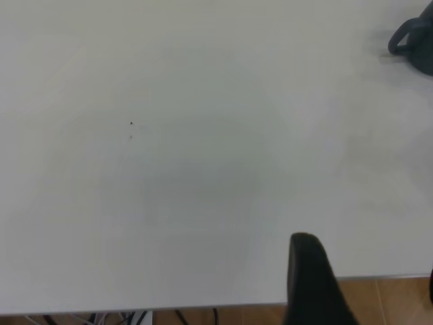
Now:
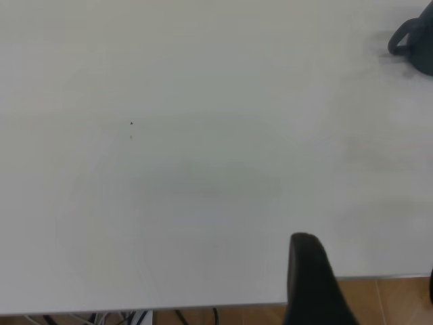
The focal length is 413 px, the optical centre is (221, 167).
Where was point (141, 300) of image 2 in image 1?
[141, 300]
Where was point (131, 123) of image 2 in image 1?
[131, 123]
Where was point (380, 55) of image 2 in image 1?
[380, 55]
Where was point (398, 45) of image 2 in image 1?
[398, 44]
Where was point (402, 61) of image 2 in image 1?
[403, 61]
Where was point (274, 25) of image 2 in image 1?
[274, 25]
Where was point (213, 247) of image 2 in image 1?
[214, 247]
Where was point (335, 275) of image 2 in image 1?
[336, 275]
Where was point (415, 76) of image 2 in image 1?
[416, 75]
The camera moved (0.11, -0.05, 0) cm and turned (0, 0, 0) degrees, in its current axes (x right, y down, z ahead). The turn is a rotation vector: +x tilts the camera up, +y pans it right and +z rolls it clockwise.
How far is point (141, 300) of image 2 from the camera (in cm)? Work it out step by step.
Match in image 1: (141, 300)
Lens distortion: small
With the camera's turn undone = (141, 300) rotated by (0, 0, 0) degrees = (141, 300)
Shift in x = 141 − 141 = 0 px, too small to triangulate
Depth ≈ 45.1 cm
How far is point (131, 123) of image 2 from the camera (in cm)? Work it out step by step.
Match in image 1: (131, 123)
Lens distortion: small
With the camera's turn undone = (131, 123) rotated by (0, 0, 0) degrees = (131, 123)
Shift in x = 131 − 131 = 0 px, too small to triangulate
Depth ≈ 55.1 cm
